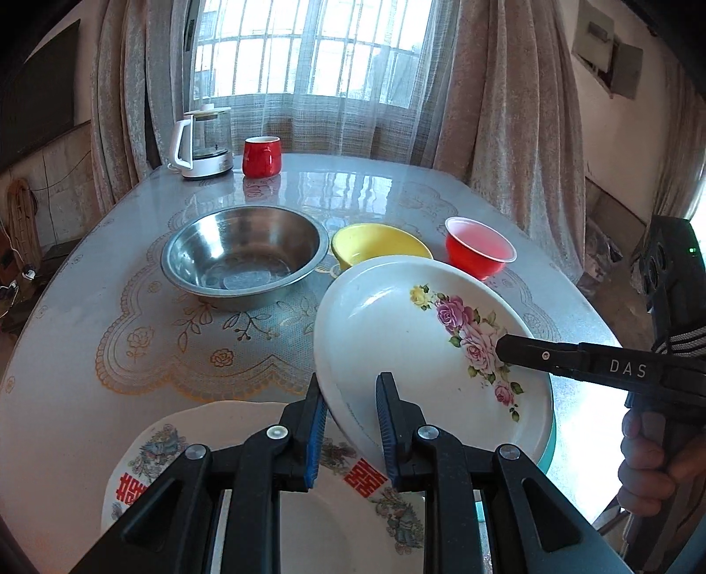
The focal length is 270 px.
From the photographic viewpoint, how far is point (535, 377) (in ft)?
0.458

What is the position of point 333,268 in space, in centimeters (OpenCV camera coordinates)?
(-2.1, -4.8, 32.7)

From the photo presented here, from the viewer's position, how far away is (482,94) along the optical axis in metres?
0.702

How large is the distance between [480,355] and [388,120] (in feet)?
3.624

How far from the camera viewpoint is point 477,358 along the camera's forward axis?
16.5 centimetres

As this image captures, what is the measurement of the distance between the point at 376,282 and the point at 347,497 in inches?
5.30

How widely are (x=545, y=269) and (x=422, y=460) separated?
1.780ft

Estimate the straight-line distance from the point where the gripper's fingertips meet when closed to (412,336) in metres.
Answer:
0.056

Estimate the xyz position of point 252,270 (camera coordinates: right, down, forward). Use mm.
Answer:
(-116, -44, 301)

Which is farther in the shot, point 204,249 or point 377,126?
point 377,126

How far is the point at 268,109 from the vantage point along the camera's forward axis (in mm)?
823

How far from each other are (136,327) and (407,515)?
0.948ft

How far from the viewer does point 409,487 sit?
66mm

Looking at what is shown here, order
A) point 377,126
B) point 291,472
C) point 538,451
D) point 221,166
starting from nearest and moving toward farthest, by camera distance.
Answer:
point 291,472 → point 538,451 → point 221,166 → point 377,126

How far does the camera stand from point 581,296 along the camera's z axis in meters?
0.405

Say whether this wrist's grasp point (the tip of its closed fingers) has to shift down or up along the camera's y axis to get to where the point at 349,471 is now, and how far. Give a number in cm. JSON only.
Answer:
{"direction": "down", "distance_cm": 6.2}

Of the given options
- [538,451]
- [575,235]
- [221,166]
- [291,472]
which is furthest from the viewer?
[575,235]

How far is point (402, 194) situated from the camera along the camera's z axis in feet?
1.855

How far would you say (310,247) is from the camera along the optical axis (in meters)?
0.285

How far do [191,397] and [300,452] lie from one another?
6.33 inches

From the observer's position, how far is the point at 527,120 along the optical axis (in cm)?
66.6

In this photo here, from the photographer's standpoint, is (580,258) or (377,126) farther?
(580,258)

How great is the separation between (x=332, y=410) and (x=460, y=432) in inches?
3.30

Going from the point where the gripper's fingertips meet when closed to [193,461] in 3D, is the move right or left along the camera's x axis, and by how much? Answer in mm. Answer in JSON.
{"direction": "left", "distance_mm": 45}

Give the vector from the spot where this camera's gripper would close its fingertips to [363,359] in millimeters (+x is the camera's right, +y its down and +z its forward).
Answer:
(7, -8, 13)

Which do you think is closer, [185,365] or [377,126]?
[185,365]

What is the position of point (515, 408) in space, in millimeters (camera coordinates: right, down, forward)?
(102, 62, 137)
